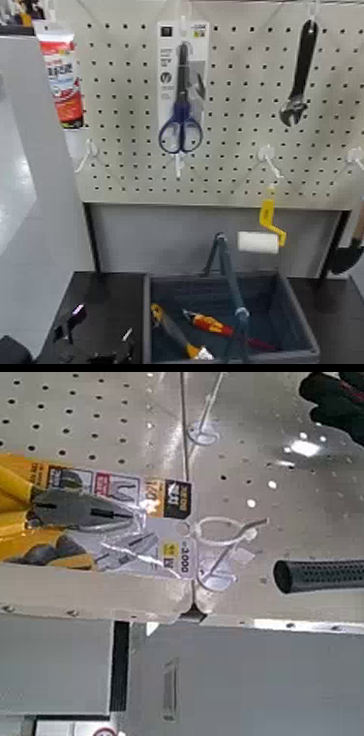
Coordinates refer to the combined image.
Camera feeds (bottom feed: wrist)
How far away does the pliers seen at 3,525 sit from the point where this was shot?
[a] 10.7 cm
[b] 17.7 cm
b
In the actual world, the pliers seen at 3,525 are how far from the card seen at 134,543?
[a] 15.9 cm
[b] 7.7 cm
b
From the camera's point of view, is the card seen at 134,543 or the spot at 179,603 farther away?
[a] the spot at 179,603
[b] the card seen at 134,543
a
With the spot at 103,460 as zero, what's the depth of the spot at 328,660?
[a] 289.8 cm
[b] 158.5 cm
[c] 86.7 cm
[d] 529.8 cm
c
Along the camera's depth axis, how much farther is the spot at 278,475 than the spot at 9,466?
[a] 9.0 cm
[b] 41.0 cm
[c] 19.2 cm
c
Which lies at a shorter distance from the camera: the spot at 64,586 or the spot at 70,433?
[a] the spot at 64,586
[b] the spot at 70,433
a
